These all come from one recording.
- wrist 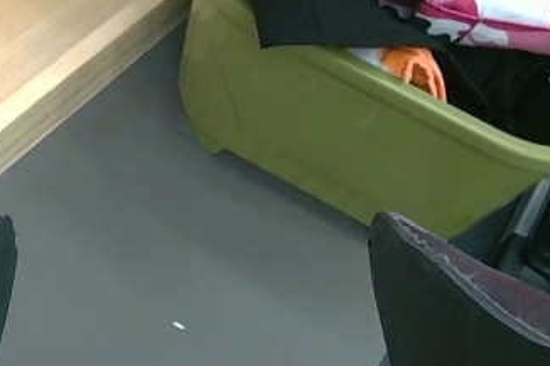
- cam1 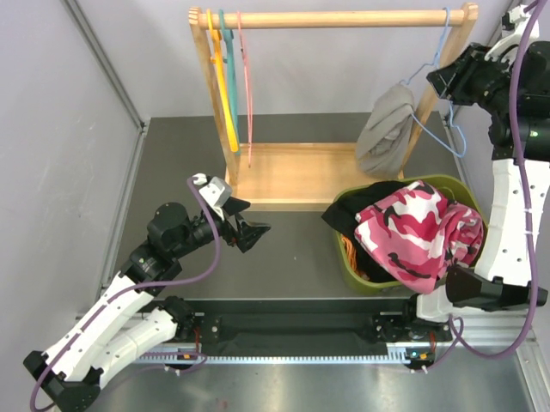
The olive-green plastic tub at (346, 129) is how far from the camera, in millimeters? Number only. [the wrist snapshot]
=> 380
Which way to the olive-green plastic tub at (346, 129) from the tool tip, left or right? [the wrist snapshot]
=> right
